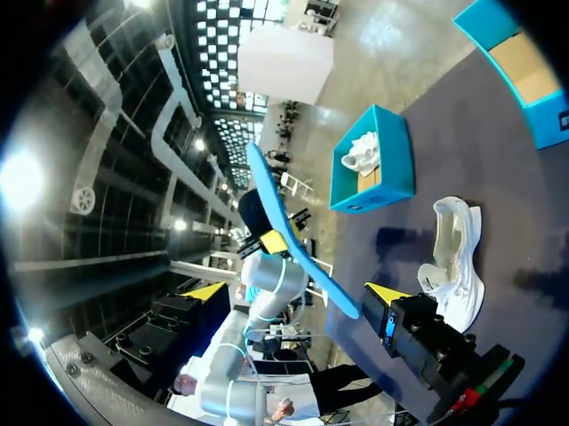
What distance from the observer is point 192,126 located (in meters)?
5.890

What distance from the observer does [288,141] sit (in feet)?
23.672

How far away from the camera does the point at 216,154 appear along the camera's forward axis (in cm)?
752.2

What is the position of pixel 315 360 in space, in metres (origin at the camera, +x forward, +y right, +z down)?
(2.574, 0.318, 2.499)

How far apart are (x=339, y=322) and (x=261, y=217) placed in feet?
2.470

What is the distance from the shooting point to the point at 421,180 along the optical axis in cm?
45.3

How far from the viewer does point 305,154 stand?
18.728 feet

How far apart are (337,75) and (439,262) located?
496.2cm

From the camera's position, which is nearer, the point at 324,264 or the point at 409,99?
the point at 409,99

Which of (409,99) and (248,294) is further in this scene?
(248,294)

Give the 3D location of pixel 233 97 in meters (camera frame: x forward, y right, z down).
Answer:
(5.774, -2.434, -4.649)

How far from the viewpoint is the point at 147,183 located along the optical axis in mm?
4331

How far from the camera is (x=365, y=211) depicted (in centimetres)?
75.4

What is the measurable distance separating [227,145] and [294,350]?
7843mm

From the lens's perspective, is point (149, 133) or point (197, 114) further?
point (197, 114)

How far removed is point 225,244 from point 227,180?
281.9 centimetres

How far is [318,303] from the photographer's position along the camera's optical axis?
3.087 metres
